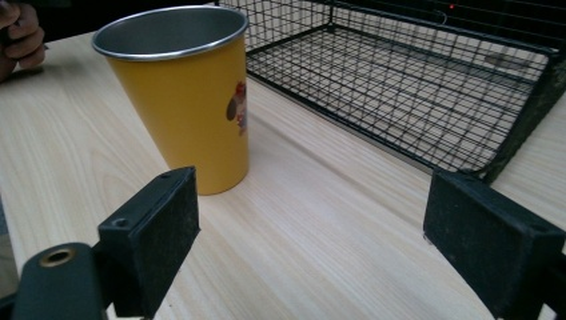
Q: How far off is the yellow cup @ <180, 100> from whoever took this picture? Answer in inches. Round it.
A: 6in.
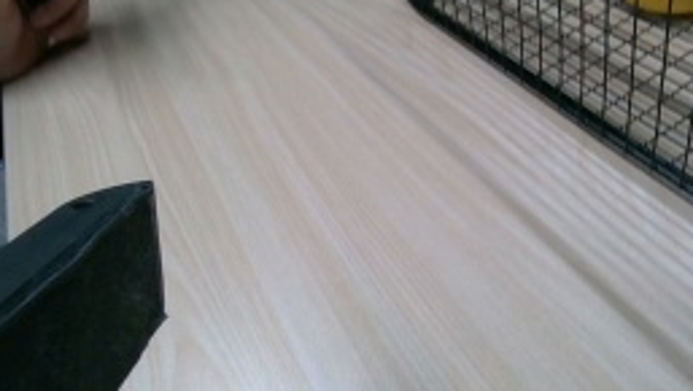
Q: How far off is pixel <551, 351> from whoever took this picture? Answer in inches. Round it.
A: 7in.
